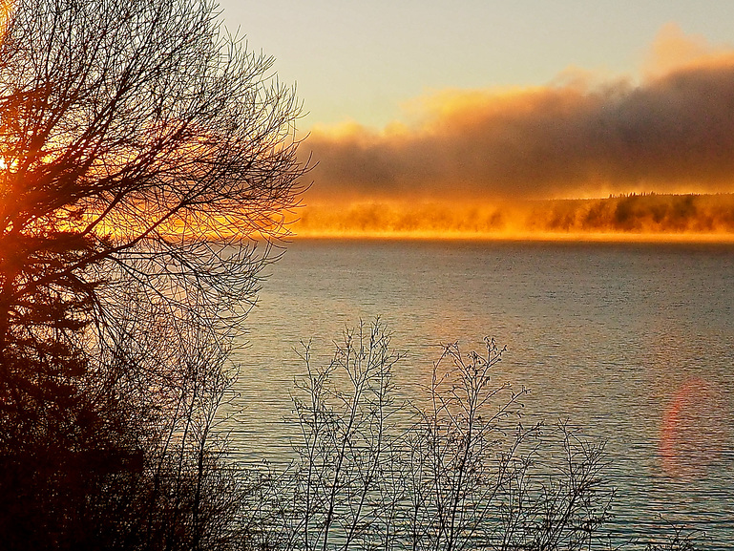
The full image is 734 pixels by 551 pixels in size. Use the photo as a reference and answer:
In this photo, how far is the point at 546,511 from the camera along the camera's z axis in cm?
2403

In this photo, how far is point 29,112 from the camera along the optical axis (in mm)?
17189

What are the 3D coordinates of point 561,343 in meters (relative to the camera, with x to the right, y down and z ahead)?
(13.24, 4.61, 63.65)

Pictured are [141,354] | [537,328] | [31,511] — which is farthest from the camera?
[537,328]

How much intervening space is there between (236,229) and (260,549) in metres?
7.12

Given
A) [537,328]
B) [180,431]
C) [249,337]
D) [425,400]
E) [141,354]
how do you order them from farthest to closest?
[537,328], [249,337], [425,400], [180,431], [141,354]

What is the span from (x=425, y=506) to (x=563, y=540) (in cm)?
351

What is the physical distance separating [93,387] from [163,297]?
3.28 meters

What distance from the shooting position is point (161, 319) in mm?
20911

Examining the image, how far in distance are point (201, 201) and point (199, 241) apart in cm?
105

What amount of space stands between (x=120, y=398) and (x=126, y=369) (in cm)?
329

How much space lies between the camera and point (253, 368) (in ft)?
150

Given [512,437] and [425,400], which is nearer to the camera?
[512,437]

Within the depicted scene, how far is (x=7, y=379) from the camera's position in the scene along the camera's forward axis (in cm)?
1669

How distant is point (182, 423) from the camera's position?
27918mm

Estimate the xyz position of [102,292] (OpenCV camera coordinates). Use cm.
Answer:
(-562, 37, 1997)

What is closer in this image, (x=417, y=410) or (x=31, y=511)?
(x=31, y=511)

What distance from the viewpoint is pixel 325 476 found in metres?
26.4

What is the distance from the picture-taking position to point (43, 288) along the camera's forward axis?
19.0 meters

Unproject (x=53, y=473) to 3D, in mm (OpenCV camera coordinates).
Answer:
(-5818, 3672, 17467)

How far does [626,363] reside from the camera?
5538 cm

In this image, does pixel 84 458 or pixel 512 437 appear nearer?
pixel 84 458

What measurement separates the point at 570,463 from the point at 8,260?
18.2 meters
